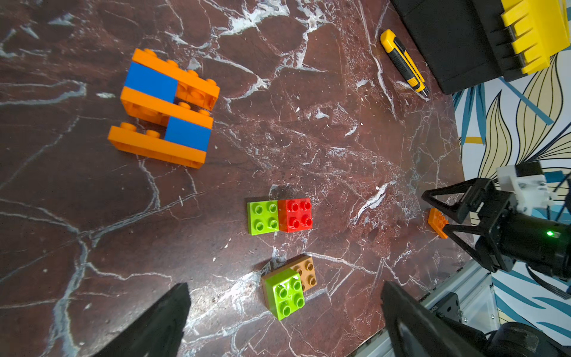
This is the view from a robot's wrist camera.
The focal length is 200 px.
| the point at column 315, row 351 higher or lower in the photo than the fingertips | Lower |
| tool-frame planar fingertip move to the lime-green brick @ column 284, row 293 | 0cm right and 9cm down |
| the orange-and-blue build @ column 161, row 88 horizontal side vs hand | Left |
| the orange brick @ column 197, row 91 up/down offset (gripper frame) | 7cm up |
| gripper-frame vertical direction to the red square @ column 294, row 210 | Down |
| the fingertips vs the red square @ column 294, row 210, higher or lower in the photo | Lower |
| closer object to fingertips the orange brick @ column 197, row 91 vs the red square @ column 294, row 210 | The red square |
